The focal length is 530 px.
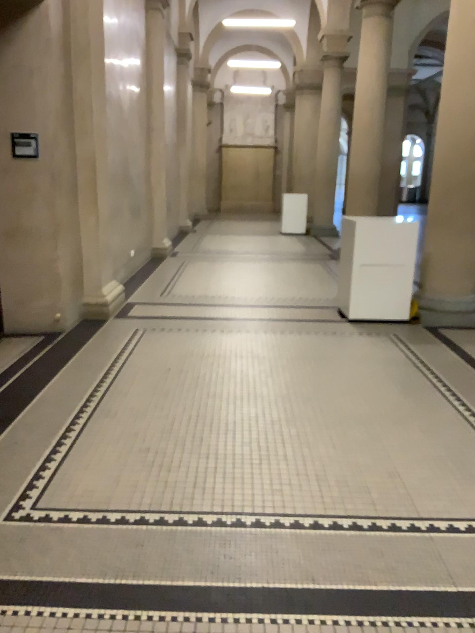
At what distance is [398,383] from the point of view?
3723mm

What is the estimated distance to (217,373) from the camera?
382cm

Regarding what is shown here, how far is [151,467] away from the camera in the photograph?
2586mm

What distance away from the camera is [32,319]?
473 centimetres

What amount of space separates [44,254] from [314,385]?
8.54 ft

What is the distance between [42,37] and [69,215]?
1.40m

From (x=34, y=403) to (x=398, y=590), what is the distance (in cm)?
236

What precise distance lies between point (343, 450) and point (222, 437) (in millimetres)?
647

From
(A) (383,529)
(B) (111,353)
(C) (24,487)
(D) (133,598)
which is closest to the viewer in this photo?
(D) (133,598)

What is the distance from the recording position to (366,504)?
2324 mm

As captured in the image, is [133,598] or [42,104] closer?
[133,598]

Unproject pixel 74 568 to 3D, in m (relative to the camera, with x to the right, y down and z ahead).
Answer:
(-0.59, 0.91, 1.92)

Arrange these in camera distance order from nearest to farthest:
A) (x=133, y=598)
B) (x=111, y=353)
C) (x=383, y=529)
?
(x=133, y=598), (x=383, y=529), (x=111, y=353)

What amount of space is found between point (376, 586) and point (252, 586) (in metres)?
0.43

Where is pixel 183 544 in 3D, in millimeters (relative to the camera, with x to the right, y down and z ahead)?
(-214, 884, 2057)

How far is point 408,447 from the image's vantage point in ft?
9.28

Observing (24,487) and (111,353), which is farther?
(111,353)

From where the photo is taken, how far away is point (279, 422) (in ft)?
10.1

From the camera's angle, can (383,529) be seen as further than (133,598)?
Yes

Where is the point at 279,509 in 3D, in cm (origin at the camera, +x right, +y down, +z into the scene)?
(17, 83, 228)

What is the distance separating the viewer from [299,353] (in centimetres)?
429

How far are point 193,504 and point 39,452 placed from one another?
90cm

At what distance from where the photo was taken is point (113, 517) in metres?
2.21
